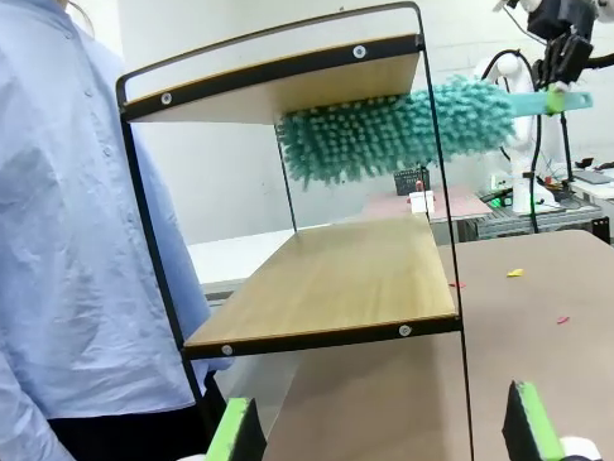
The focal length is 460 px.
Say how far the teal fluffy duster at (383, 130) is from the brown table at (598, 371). about 36.6 centimetres
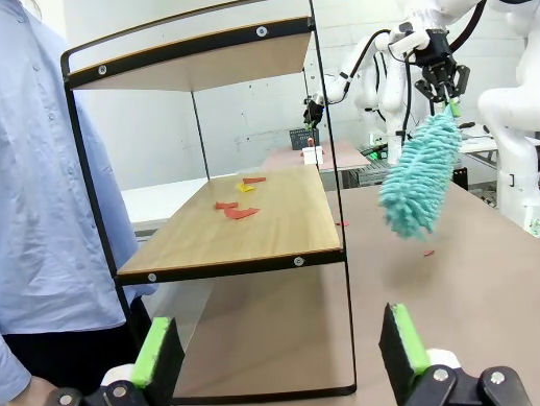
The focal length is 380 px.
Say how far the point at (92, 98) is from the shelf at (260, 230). about 199.1 centimetres
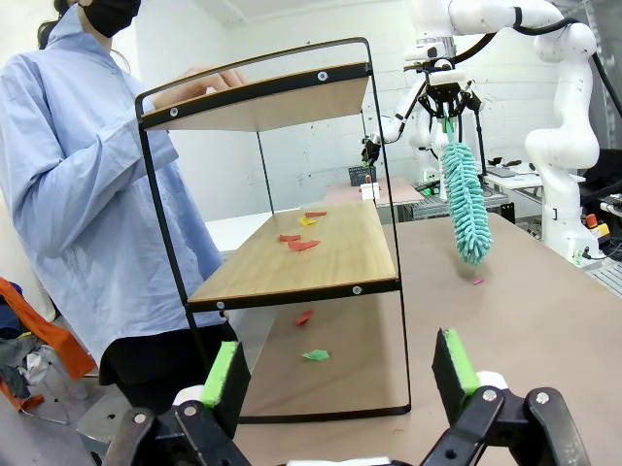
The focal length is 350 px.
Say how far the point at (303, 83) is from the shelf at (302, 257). about 19.8 centimetres
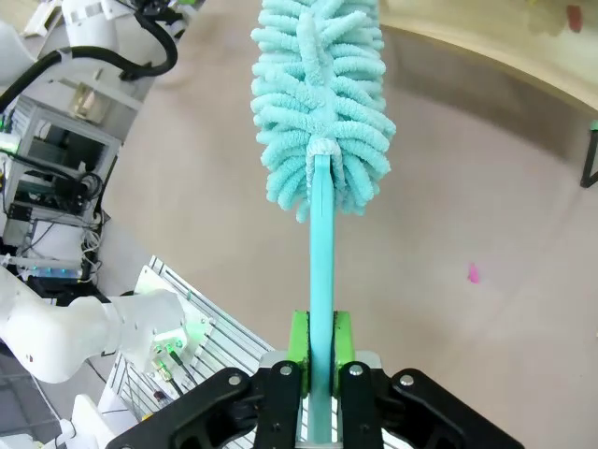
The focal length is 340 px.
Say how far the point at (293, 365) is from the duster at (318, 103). about 9.8 centimetres
